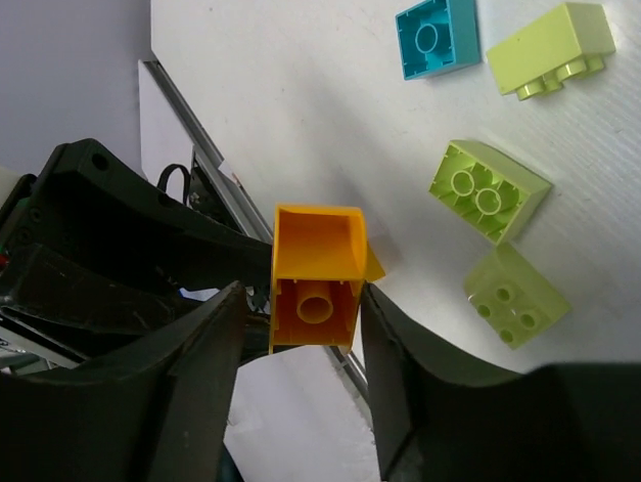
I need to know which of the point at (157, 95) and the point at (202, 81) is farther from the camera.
point at (157, 95)
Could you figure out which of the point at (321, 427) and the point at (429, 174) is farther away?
point at (321, 427)
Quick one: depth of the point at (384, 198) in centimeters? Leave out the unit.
27.5
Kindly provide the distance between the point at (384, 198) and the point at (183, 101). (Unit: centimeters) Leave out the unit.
36.8
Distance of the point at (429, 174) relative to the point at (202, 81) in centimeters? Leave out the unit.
31.8
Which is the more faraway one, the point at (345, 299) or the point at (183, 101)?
point at (183, 101)
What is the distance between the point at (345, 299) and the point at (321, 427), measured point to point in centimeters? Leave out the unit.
36.1
